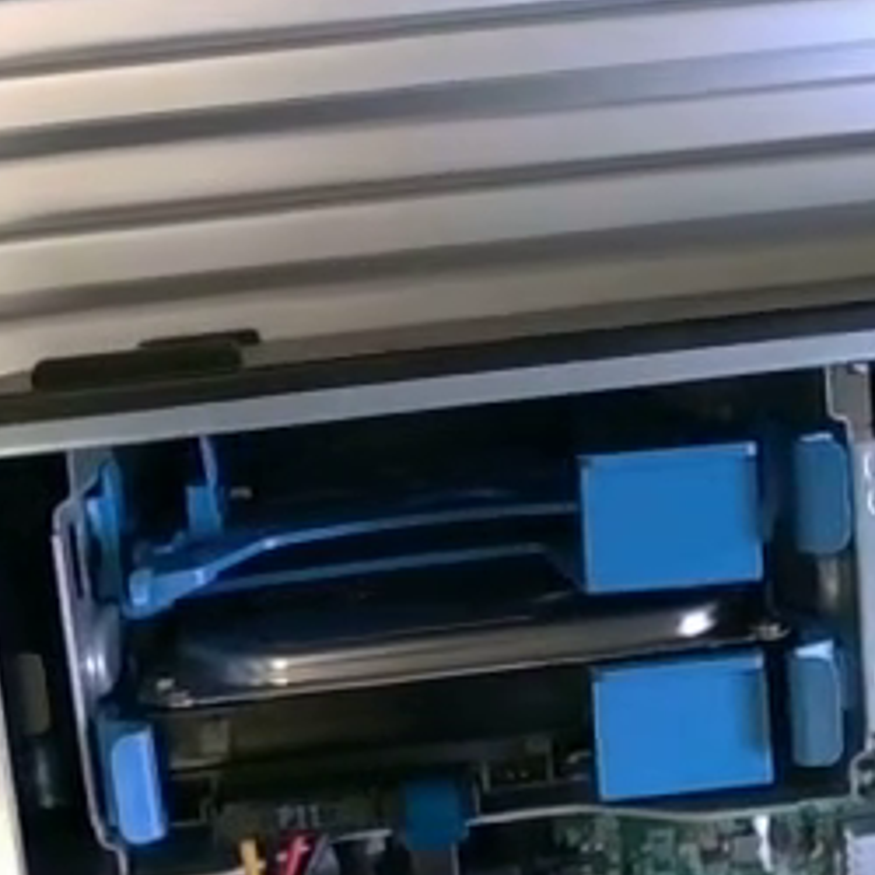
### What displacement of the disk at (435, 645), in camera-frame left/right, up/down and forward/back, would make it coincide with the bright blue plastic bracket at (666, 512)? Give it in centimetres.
3.3cm right; 2.1cm up; 1.0cm back

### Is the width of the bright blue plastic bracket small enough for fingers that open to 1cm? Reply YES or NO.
NO

